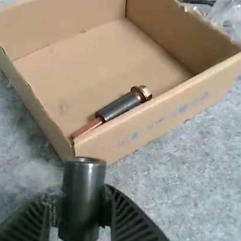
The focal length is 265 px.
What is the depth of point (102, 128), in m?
0.15
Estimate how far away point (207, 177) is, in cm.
19.3
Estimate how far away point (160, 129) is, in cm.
20.2
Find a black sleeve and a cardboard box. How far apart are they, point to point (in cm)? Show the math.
Black sleeve: pixel (80, 192), depth ≈ 11.9 cm
Cardboard box: pixel (35, 41), depth ≈ 25.7 cm
Gap across the image ≈ 13.0 cm
Depth gap = 25.7 - 11.9 = 13.8 cm
Distance = sqrt(gap across the image^2 + depth gap^2) = sqrt(13.0^2 + 13.8^2) = 19.0 cm
